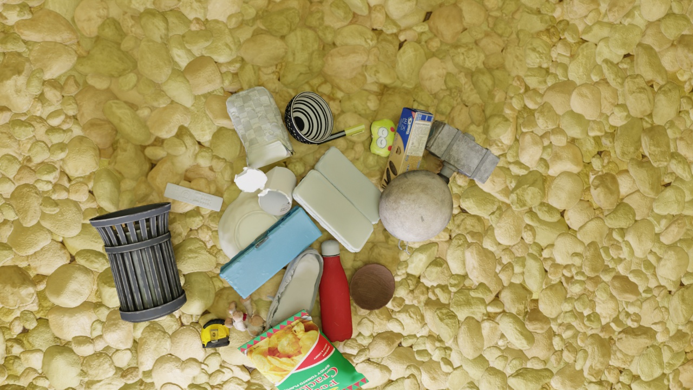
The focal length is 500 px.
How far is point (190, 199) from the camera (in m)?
1.148
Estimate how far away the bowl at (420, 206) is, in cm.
114.3
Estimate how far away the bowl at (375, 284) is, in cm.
121.9
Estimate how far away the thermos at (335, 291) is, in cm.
118.7
